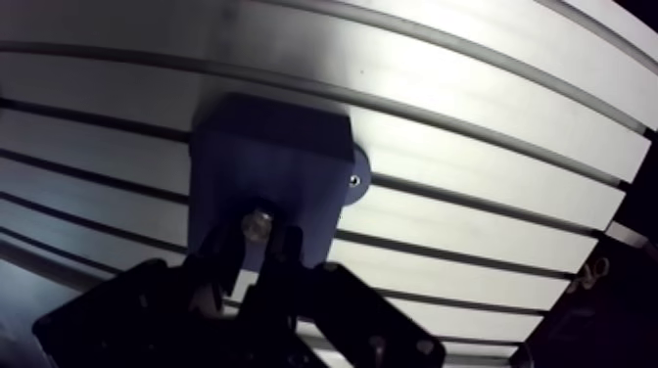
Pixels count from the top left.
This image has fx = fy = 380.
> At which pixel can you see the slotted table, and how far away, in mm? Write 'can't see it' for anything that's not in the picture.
[471, 225], 263mm
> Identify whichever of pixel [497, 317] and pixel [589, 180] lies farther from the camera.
pixel [497, 317]
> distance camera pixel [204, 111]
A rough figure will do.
226mm
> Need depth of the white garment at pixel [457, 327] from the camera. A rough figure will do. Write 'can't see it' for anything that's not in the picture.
can't see it
